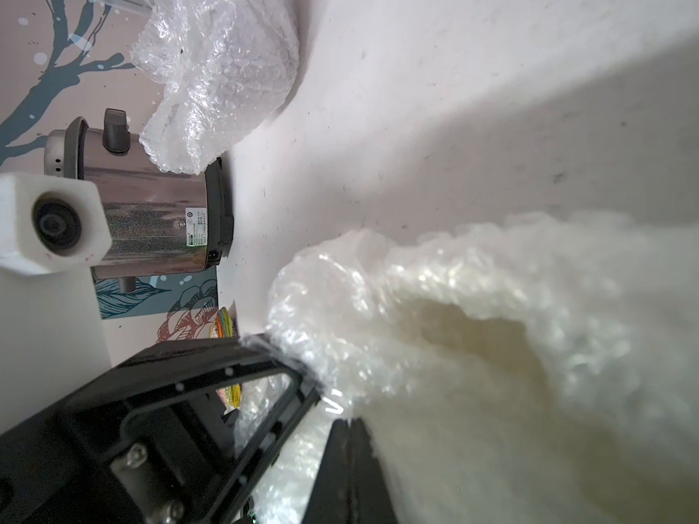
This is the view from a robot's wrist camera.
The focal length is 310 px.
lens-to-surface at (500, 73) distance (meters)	0.111
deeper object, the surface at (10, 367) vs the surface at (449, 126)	surface at (449, 126)
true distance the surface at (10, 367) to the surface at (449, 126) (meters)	0.170
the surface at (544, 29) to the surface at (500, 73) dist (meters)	0.016
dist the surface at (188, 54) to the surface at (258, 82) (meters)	0.046
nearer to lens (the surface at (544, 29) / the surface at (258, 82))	surface at (544, 29)
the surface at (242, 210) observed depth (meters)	0.414
